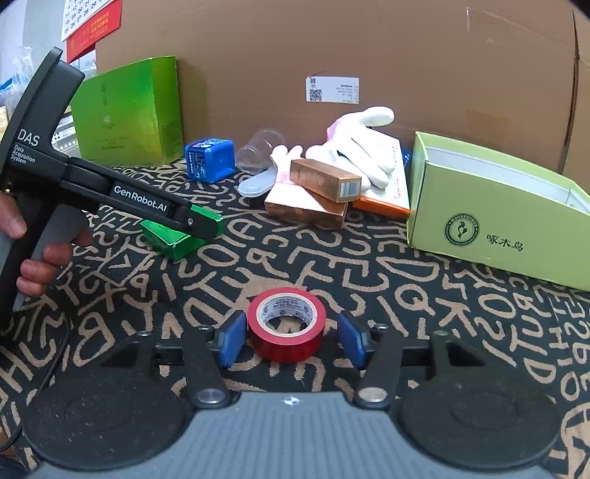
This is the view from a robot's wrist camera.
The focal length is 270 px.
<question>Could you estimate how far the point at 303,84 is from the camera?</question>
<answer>Approx. 14.4 inches</answer>
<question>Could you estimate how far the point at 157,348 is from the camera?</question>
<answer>Approx. 3.2 inches</answer>
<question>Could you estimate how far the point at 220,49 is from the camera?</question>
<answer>Approx. 14.3 inches</answer>
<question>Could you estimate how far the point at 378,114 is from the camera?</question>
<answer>Approx. 11.2 inches</answer>
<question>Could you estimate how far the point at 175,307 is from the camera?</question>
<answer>Approx. 7.3 inches</answer>
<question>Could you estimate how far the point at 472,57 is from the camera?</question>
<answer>Approx. 9.8 inches</answer>
